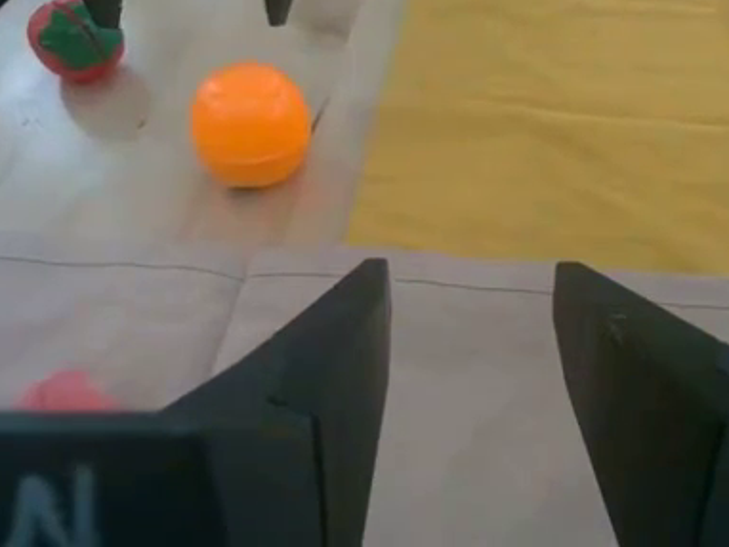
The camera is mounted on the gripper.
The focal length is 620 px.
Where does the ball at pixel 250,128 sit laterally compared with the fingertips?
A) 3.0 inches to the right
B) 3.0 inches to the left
B
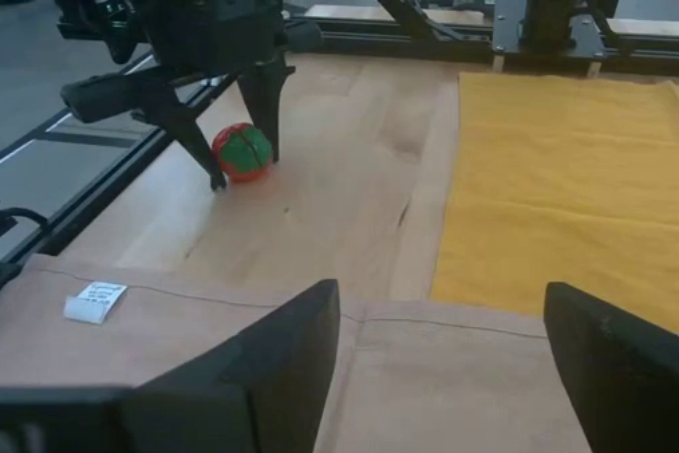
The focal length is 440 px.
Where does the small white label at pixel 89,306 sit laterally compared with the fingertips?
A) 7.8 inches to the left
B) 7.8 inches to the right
A
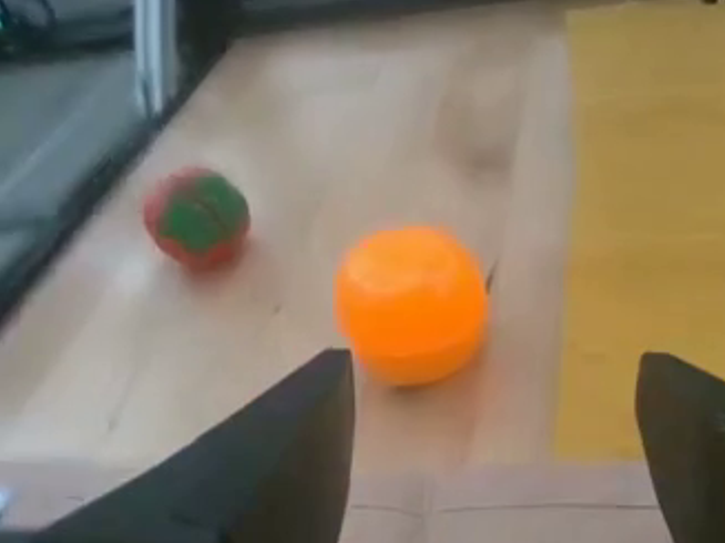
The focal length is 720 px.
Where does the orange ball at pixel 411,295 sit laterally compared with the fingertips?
0.7 inches to the left
